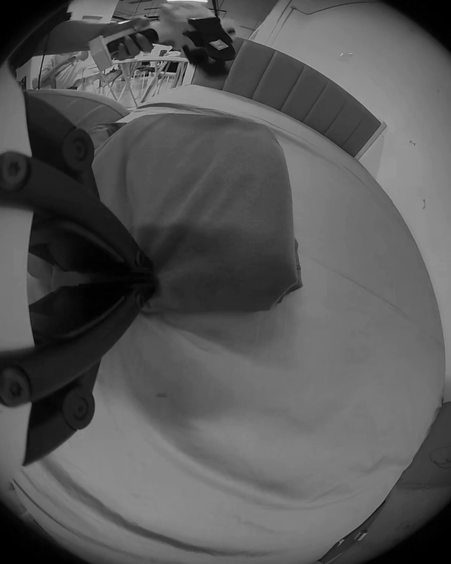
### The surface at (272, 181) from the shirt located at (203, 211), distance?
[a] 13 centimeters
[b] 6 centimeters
[b] 6 centimeters

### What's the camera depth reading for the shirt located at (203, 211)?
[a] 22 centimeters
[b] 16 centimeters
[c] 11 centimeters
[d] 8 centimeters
[c] 11 centimeters

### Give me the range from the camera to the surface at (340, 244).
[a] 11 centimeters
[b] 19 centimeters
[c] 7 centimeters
[b] 19 centimeters

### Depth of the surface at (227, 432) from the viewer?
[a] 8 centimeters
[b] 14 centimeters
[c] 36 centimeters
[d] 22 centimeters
[a] 8 centimeters

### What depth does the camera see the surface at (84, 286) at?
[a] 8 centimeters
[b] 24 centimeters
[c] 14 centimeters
[a] 8 centimeters

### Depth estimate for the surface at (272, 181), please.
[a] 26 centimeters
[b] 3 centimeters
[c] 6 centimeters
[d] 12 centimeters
[d] 12 centimeters

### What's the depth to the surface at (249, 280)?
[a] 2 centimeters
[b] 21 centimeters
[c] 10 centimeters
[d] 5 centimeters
[c] 10 centimeters

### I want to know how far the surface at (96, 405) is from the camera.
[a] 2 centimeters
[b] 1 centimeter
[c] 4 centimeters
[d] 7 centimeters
[d] 7 centimeters

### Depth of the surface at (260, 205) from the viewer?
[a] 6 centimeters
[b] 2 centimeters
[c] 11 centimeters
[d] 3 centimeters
[c] 11 centimeters

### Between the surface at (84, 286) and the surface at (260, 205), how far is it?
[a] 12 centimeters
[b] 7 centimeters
[a] 12 centimeters

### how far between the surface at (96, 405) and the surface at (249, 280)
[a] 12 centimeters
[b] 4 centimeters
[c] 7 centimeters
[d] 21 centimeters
[a] 12 centimeters

